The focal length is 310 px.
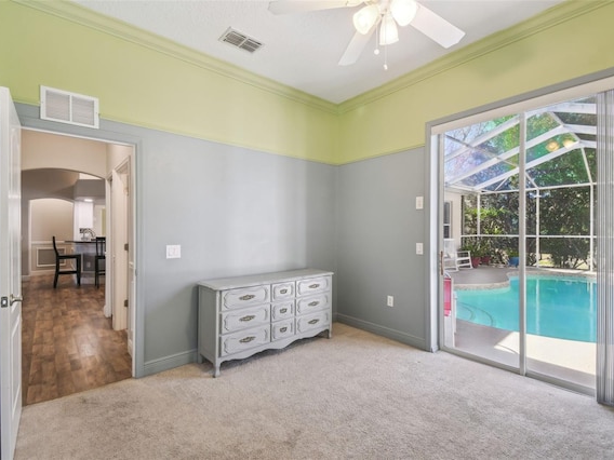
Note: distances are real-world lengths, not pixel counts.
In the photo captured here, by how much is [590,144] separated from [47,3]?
4.41 m

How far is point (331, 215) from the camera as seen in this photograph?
14.5ft

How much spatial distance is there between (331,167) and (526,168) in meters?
2.35

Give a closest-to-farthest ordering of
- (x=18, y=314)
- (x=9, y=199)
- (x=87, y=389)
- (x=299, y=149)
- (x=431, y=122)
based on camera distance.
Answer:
(x=9, y=199) < (x=18, y=314) < (x=87, y=389) < (x=431, y=122) < (x=299, y=149)

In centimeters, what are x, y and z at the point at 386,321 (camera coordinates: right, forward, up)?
(99, 378, -113)

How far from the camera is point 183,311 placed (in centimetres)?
306

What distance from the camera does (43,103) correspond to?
2379mm

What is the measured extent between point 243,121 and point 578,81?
10.1ft

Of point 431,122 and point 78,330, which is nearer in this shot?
point 431,122

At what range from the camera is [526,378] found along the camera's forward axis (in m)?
2.71

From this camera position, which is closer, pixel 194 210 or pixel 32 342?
pixel 194 210

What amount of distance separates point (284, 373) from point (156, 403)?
1.07 metres

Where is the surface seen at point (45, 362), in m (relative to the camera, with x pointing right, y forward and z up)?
(-2.66, 3.17, -1.35)

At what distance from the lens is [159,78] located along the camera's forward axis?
9.57ft

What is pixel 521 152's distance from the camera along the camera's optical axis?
283cm

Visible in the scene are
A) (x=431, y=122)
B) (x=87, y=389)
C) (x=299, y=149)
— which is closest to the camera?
(x=87, y=389)

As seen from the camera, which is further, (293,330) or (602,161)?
(293,330)

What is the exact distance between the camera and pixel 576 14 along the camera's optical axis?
2.35 metres

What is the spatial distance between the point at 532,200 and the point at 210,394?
10.9 feet

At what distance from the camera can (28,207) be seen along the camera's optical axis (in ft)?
29.9

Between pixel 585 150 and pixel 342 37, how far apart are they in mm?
2292

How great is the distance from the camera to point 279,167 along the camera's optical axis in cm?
383

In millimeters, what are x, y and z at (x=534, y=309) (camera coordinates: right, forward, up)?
(2089, 2767, -729)
